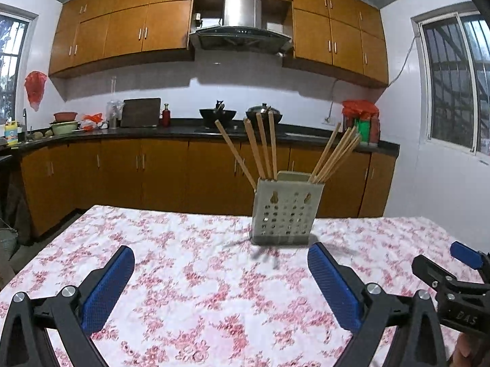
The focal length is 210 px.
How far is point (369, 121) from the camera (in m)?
1.710
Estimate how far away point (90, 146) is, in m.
1.508
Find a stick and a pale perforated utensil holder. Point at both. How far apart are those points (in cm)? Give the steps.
Stick: at (247, 121), depth ≈ 30.7 cm
Pale perforated utensil holder: at (286, 205), depth ≈ 39.1 cm
Offset in the image plane ≈ 16.1 cm
Depth offset = 39.1 − 30.7 = 8.4 cm
Straight-line distance = √(offset in the image plane² + depth offset²) = √(16.1² + 8.4²) = 18.2 cm
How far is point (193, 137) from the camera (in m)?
1.492
